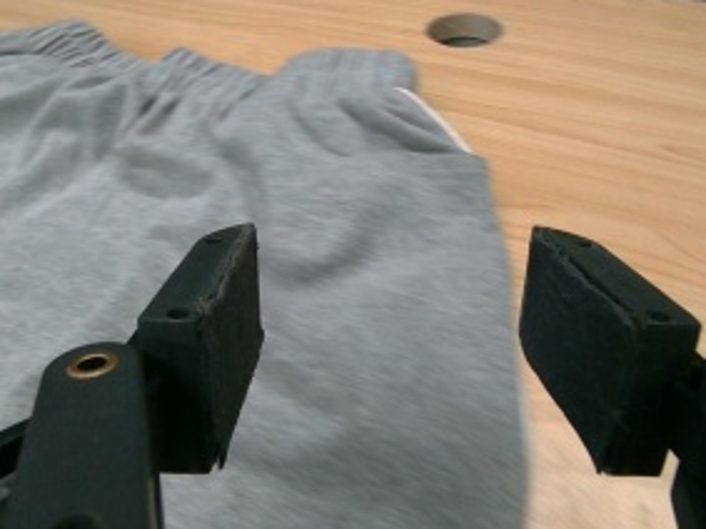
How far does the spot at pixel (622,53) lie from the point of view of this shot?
~12 in.

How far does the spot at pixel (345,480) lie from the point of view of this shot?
~7 in.

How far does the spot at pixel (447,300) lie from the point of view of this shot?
~8 in.

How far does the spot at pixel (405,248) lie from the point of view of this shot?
~9 in.

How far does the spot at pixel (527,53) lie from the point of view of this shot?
~13 in.

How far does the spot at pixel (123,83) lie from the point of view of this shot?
~12 in.

